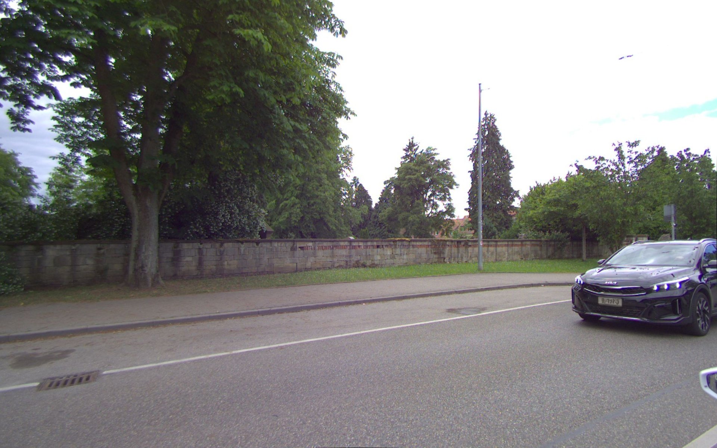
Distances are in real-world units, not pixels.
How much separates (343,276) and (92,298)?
23.3 ft

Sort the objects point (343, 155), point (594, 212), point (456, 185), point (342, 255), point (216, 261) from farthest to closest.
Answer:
point (456, 185) → point (343, 155) → point (594, 212) → point (342, 255) → point (216, 261)

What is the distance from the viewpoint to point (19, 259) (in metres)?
10.6

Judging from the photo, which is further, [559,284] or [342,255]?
[342,255]

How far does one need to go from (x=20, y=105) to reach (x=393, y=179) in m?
43.3

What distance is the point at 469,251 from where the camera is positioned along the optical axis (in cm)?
2109

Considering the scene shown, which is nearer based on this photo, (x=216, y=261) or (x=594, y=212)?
(x=216, y=261)

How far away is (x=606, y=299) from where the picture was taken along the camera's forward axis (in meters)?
6.58

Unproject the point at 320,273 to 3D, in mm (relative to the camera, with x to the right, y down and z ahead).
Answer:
(-1460, 1636, 13305)

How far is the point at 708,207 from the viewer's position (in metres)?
23.4

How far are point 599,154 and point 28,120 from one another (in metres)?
23.1

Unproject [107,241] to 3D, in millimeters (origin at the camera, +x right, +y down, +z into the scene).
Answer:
(-8087, 462, 11713)

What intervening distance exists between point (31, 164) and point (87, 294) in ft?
178

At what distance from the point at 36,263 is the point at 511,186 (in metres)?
55.5

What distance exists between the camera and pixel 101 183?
12612 millimetres

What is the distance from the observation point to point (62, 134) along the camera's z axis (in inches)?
536

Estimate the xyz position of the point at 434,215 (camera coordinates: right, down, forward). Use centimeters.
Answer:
(1130, -157, 5679)

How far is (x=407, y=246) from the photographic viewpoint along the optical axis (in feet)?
60.6

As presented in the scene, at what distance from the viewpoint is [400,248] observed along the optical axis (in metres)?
18.2

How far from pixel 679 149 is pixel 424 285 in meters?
23.5

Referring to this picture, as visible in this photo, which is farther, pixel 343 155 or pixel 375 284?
pixel 343 155

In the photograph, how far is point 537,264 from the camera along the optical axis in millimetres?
18608

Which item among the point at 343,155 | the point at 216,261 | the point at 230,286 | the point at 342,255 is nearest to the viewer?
the point at 230,286
